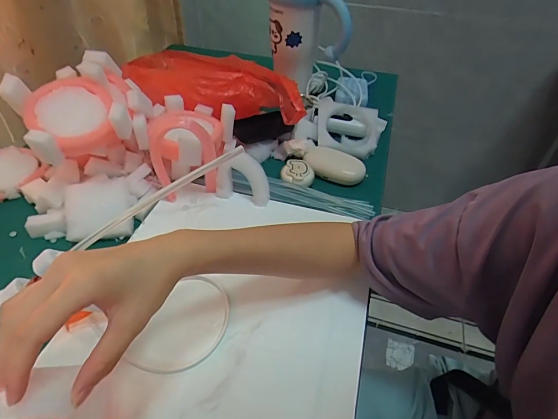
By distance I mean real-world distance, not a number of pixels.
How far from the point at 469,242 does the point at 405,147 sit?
1128 millimetres

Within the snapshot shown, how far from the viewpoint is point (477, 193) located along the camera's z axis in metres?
0.300

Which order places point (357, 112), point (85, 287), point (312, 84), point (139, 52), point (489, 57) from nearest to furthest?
point (85, 287), point (357, 112), point (312, 84), point (139, 52), point (489, 57)

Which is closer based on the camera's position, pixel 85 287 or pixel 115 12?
pixel 85 287

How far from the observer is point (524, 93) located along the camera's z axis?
1112mm

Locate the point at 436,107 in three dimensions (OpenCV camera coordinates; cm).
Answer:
(55.5, -36.0, 124.9)

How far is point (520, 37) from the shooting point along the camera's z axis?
1000 mm

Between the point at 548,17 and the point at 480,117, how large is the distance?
34.7 centimetres

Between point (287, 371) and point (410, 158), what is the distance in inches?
45.46

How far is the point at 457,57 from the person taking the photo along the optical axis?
109.0 centimetres

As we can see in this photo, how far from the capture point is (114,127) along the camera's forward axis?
441 mm

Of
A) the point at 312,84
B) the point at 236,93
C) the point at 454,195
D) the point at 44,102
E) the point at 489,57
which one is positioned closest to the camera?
the point at 44,102

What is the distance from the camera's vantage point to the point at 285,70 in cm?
70.0

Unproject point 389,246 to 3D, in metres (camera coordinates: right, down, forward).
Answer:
(0.103, 0.034, 0.330)

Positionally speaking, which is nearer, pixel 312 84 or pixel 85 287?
pixel 85 287

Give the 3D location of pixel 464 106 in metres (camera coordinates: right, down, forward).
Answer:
(0.637, -0.353, 1.218)

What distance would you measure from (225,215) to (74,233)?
0.188 metres

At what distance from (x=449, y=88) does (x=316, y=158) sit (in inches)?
34.70

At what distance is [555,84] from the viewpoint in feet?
3.513

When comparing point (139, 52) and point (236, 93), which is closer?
point (236, 93)

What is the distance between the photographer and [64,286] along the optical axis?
7.97 inches

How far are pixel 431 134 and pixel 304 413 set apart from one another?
1.204 m

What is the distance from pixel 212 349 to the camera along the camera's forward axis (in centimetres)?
35.0
